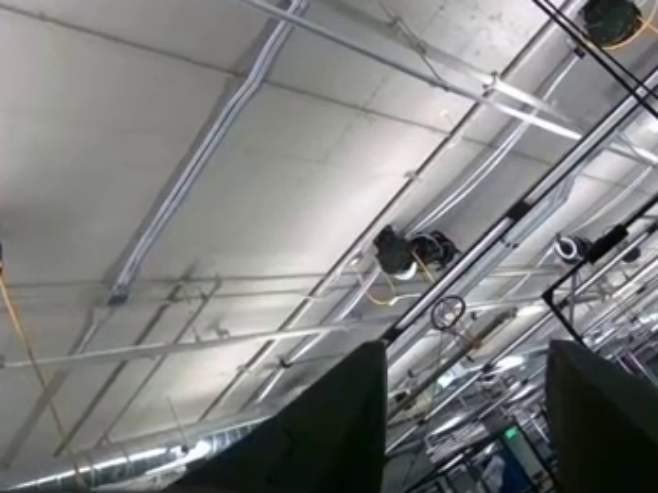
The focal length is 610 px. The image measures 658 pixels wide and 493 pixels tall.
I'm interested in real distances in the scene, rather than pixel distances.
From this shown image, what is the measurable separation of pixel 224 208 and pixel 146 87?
619mm

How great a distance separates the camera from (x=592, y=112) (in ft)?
9.232

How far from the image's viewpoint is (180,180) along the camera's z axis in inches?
83.61

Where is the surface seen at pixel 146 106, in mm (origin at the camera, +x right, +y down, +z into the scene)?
(-524, -407, 1870)

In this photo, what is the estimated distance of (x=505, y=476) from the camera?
416.3 cm

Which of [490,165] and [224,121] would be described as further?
[490,165]

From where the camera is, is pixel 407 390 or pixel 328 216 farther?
pixel 407 390

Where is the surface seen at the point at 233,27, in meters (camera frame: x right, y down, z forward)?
(-0.263, -0.619, 1.786)

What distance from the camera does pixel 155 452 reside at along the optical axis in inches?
141.04

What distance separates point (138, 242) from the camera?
7.421 feet

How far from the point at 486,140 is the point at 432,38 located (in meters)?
0.701

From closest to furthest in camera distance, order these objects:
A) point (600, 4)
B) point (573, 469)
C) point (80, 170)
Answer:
point (573, 469)
point (80, 170)
point (600, 4)

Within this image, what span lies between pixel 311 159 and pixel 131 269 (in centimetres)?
77.2

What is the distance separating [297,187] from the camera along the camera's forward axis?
7.994 feet

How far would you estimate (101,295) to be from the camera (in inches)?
94.95

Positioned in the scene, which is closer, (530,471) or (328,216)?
(328,216)

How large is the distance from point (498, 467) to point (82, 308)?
308.4 cm

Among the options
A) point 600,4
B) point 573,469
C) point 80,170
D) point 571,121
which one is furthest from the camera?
point 571,121

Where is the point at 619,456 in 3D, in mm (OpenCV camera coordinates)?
(36, 26, 71)

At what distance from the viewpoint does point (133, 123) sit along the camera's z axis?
6.226ft

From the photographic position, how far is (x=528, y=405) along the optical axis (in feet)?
13.748

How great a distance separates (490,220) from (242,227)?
1.280 metres

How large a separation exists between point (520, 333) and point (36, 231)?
286.9 cm
